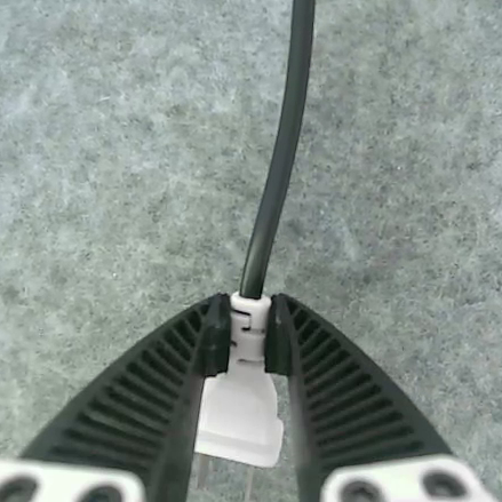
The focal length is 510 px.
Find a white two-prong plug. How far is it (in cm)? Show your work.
Pixel: (237, 412)
Opposite edges: (236, 461), (259, 300)
Apparent size = sqrt((259 - 236)**2 + (461 - 300)**2) = 163 px
Real size ~ 4.2 cm
Distance = focal length * real size / apparent size = 510 * 4.2 / 163 = 13.1 cm
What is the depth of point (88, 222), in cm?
17.4
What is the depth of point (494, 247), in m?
0.180
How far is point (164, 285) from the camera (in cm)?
17.2
